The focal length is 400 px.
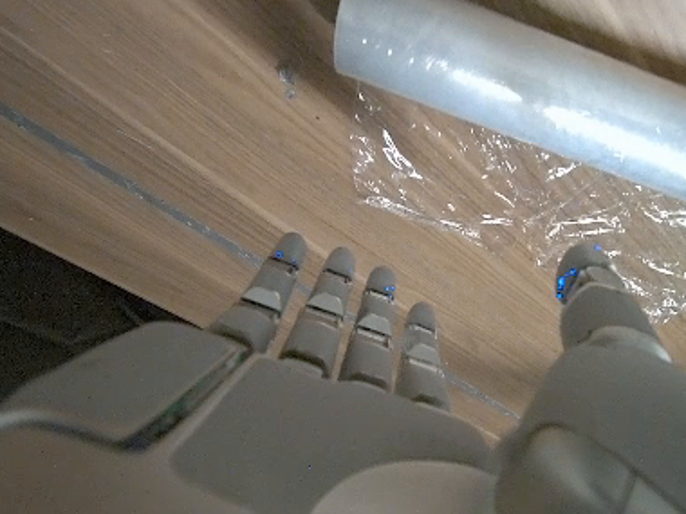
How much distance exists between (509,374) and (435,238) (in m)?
0.243

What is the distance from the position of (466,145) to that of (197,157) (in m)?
0.216

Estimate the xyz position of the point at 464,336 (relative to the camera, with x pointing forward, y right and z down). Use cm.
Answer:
(43.4, 13.9, 8.3)

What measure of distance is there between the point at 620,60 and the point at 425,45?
102 mm

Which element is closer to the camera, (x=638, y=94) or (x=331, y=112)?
(x=638, y=94)

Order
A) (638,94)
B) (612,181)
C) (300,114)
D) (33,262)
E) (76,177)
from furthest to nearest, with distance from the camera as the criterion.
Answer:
(33,262), (76,177), (300,114), (612,181), (638,94)

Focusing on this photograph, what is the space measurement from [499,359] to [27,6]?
0.480 metres

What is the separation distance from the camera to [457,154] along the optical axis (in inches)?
10.32

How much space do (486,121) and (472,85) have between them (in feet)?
0.061

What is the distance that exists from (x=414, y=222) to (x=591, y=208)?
13.0 centimetres

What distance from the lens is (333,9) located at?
0.226 metres

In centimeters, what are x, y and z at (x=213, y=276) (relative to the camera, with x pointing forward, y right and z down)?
(50.3, -14.8, 2.4)

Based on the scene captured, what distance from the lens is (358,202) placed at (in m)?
0.325

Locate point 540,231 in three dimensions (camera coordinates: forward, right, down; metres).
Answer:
(0.285, 0.149, -0.018)

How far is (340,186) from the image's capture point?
0.320 metres

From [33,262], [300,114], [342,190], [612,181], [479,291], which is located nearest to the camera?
[612,181]

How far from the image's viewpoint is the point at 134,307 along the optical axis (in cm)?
62.9

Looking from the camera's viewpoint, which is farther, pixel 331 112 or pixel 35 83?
pixel 35 83

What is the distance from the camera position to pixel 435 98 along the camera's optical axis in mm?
191

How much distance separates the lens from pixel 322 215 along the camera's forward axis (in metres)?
0.355

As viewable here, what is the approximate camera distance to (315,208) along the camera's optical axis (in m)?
0.350

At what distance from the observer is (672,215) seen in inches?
9.37

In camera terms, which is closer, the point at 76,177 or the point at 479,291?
the point at 479,291
